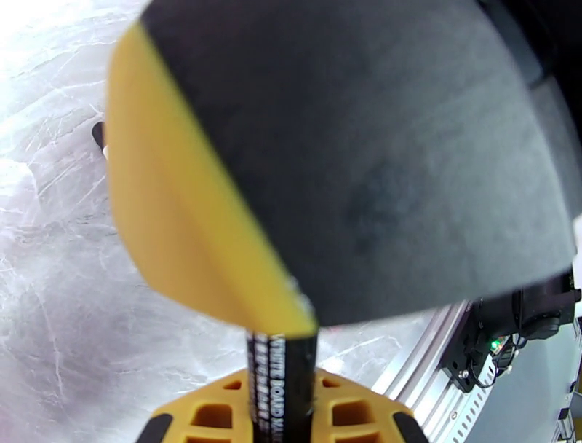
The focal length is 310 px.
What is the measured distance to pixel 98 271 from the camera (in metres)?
0.20

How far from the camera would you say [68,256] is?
0.653 ft

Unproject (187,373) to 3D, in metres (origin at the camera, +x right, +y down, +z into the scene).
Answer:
(-0.072, 0.107, 0.202)

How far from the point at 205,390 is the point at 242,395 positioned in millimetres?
11

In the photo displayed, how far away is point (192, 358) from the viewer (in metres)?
0.21

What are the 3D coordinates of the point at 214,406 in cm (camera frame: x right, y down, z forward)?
(-1.8, 4.6, 6.9)

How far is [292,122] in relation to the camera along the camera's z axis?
27mm

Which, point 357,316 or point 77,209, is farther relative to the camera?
point 77,209

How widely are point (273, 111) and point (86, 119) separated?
310 millimetres

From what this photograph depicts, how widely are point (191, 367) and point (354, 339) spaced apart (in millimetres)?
141

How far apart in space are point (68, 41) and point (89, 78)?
0.11 m

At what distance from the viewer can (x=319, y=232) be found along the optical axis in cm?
2.8

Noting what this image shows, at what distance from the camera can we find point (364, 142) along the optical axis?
2.6cm

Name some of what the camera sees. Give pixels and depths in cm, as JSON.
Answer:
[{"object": "smooth black pen", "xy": [281, 357], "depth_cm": 5.2}]

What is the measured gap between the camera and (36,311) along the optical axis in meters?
0.17

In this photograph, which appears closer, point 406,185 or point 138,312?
point 406,185

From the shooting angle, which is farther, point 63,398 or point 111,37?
point 111,37

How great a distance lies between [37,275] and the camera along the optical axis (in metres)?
0.18
